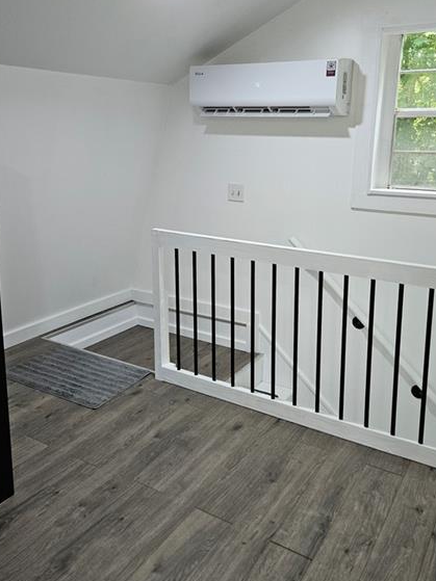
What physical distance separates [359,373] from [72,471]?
1.93m

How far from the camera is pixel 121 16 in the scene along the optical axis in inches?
102

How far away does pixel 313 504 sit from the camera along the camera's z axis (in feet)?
6.85

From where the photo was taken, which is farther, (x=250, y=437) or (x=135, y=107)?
(x=135, y=107)

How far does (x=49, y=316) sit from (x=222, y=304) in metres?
1.15

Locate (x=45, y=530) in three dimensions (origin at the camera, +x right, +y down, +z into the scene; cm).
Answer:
(-60, 83, 198)

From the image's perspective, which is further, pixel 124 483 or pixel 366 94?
pixel 366 94

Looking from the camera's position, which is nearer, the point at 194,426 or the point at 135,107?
the point at 194,426

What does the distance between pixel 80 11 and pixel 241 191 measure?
4.95 ft

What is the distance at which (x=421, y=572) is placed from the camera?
5.85 ft

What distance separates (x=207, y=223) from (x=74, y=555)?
2.35 metres

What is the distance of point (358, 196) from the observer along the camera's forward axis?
10.5 feet

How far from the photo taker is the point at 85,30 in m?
2.61

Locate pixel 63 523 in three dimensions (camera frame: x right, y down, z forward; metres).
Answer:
(-0.54, 0.82, 2.01)

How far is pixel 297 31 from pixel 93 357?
90.0 inches

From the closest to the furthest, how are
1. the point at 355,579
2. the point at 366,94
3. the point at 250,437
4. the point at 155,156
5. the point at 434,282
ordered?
1. the point at 355,579
2. the point at 434,282
3. the point at 250,437
4. the point at 366,94
5. the point at 155,156

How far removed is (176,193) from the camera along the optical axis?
386 cm

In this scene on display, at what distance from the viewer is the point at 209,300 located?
3.93m

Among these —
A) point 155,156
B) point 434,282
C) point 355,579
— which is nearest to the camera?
point 355,579

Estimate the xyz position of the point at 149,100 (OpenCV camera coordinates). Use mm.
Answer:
(-450, -1248, 3532)

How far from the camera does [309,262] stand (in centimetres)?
241

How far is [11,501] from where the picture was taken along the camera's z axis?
2.12 metres

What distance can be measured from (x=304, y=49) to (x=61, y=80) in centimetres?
141
